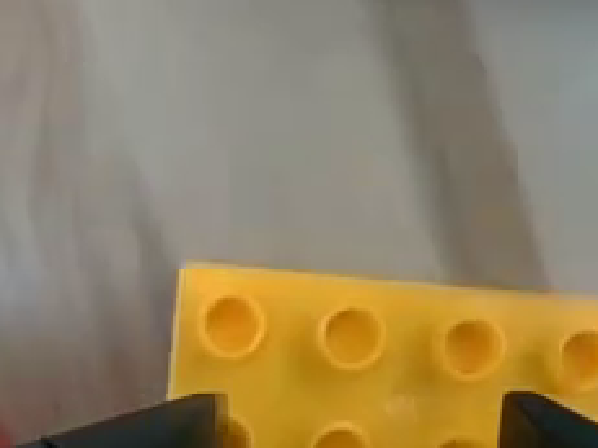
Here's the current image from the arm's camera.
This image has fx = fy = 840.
Operator: The point at x=293, y=198 to the yellow brick at pixel x=397, y=389, how far in inches? Digits only.
Robot: 1.4
Operator: Depth to the yellow brick at pixel x=397, y=389, please. (in inches) Digits only.
Robot: 4.4
Operator: Between the point at x=141, y=45 and the point at x=381, y=402, what's closest to the camera?
Robot: point at x=381, y=402
Operator: Is the point at x=293, y=198 more than 2.2 inches from where the picture was taken? (Y/N)
Robot: Y.
Operator: So how far away from us is the point at x=594, y=345 in this picture in inches? Digits only.
Robot: 4.5
Operator: How far from the point at x=506, y=229 is the point at x=141, y=45 in inches? Digits only.
Robot: 2.5
